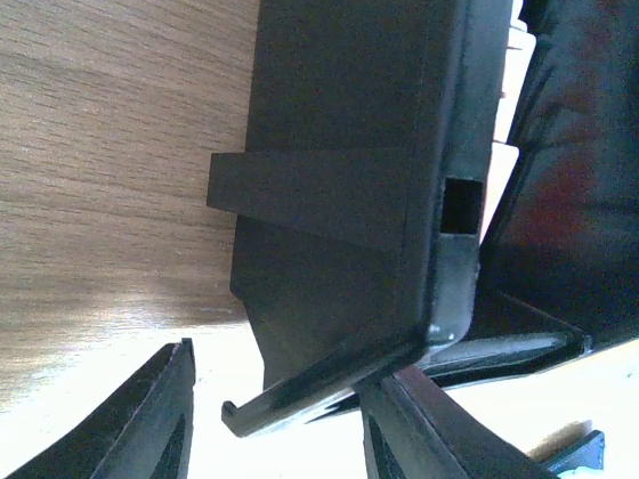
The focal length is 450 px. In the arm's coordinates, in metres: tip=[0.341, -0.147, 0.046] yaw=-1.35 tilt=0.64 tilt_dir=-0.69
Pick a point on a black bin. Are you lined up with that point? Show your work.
Black bin: pixel (365, 103)
Going straight down, the gripper lands at: (275, 370)
Offset right in the image ≈ 0.004 m
Offset up in the image ≈ 0.052 m
Image right, in the arm's axes = (cos(yaw), sin(yaw)) = (cos(-1.35), sin(-1.35)) = (0.219, -0.976)
Image up, in the arm's axes = (-sin(yaw), cos(yaw)) = (0.976, 0.219)
Move = offset right × image right + offset up × image up = 0.004 × (0.219, -0.976) + 0.052 × (0.976, 0.219) = (0.052, 0.007) m
Target = tip + move = (0.341, -0.147) + (0.052, 0.007) = (0.393, -0.140) m
Distance to move = √(0.052² + 0.007²) = 0.052 m
Lined up (within 0.02 m)? 0.052 ≥ 0.02, so no
